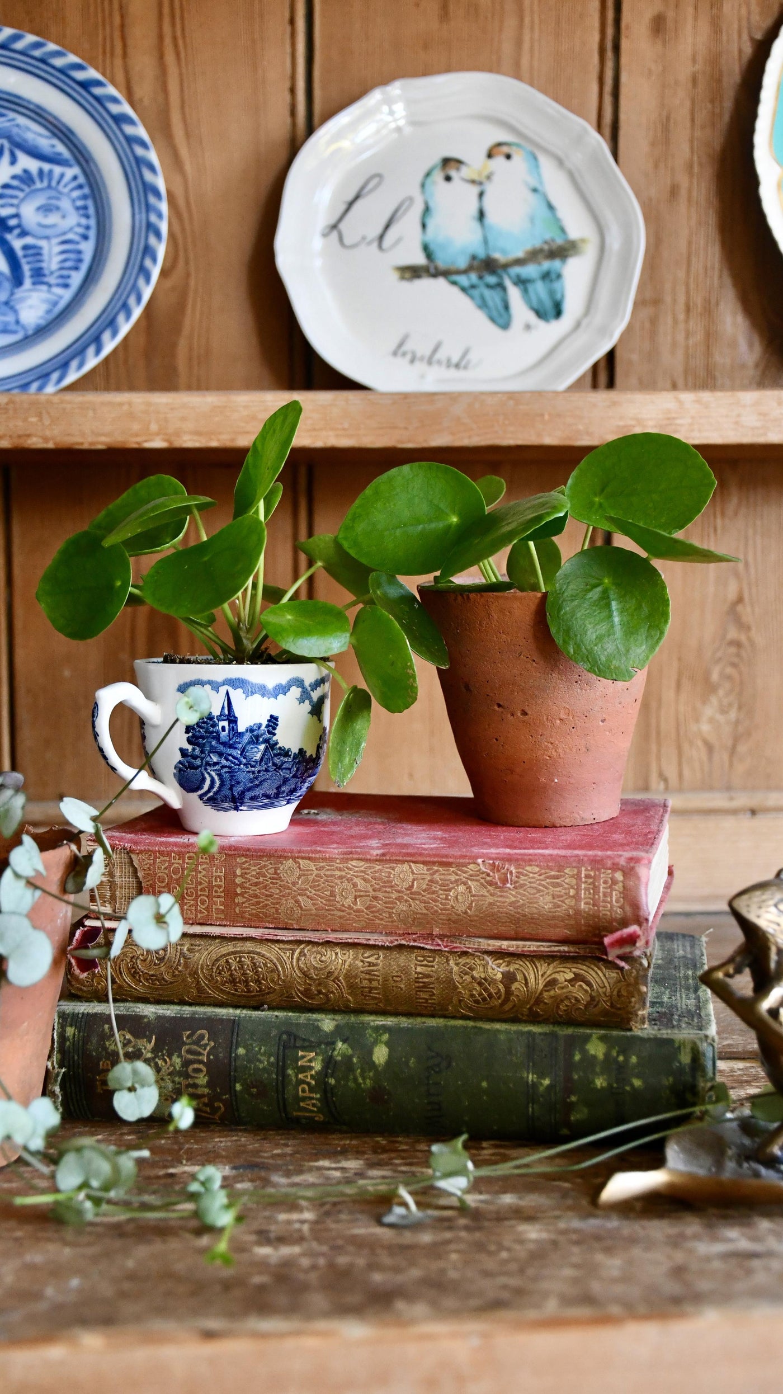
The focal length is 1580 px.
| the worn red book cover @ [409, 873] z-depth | 54.6cm |
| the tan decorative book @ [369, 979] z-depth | 54.4cm |
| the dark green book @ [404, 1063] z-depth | 53.5cm |
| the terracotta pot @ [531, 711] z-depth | 58.3cm |
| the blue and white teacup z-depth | 57.7cm |
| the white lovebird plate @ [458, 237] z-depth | 79.1cm |
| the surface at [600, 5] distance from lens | 81.0cm |
